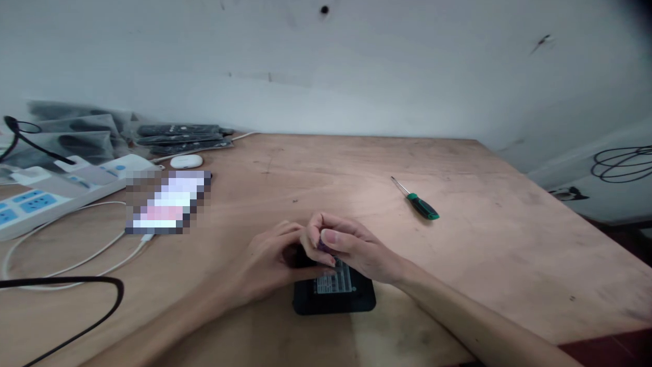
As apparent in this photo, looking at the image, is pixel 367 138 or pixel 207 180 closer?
pixel 207 180

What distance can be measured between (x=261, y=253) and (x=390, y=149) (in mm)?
492

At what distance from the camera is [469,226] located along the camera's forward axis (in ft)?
1.121

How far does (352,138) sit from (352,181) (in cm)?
23.4

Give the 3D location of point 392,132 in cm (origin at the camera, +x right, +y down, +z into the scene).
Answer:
(22.8, -22.9, 56.2)

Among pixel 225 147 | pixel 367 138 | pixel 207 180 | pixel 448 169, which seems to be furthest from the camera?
pixel 367 138

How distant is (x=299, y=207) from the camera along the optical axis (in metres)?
0.328

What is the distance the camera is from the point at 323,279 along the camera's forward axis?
22.9 centimetres

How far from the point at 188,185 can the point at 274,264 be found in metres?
0.286

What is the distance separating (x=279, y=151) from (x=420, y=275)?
0.432 m

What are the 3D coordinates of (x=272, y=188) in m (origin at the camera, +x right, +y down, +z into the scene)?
(-0.116, 0.015, 0.352)

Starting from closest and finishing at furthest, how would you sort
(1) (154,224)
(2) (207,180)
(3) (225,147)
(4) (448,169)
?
(1) (154,224)
(2) (207,180)
(3) (225,147)
(4) (448,169)

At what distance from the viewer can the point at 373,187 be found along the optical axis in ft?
1.261

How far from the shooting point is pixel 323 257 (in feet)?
0.586

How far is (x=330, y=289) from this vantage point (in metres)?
0.222

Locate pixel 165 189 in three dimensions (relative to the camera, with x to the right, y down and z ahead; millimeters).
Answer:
(-307, 16, 309)

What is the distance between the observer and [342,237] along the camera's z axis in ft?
0.499

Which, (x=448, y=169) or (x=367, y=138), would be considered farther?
(x=367, y=138)

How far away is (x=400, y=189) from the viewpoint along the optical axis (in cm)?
39.0

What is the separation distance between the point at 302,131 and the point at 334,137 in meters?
0.102

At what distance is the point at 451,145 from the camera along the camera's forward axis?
1.888 ft

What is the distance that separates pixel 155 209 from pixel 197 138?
0.231 m
